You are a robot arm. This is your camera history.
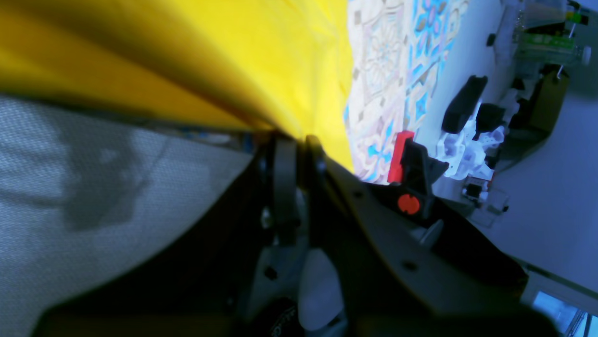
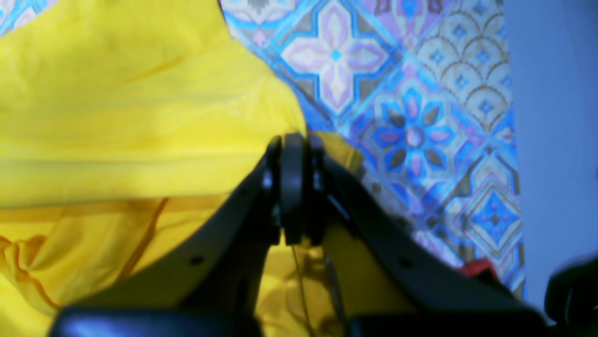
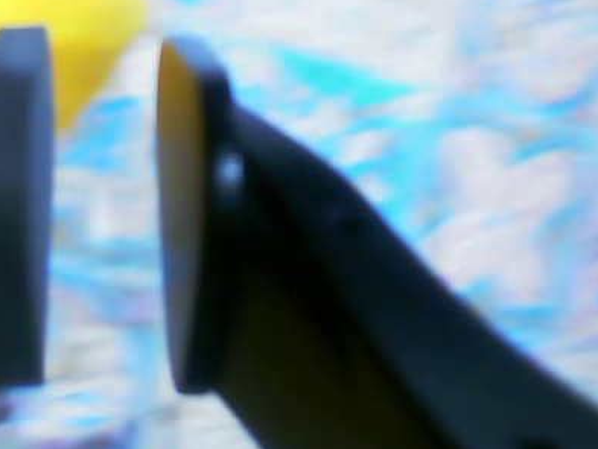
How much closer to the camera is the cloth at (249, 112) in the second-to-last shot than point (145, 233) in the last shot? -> 0.109 metres
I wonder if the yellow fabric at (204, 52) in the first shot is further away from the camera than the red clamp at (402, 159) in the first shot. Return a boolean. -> false
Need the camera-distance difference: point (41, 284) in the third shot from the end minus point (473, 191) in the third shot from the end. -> -0.701 metres
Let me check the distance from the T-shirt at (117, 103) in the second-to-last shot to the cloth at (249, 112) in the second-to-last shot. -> 0.092 metres
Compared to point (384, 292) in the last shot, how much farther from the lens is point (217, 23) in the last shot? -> 0.210 metres
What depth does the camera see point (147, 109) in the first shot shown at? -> 0.083 metres
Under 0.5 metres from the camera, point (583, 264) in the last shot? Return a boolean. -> true
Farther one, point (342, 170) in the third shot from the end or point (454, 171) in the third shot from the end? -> point (454, 171) in the third shot from the end
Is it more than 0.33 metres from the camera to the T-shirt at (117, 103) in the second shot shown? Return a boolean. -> false
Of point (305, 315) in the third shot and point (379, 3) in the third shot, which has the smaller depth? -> point (305, 315) in the third shot
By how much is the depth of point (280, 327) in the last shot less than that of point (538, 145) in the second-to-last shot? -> 0.120 metres
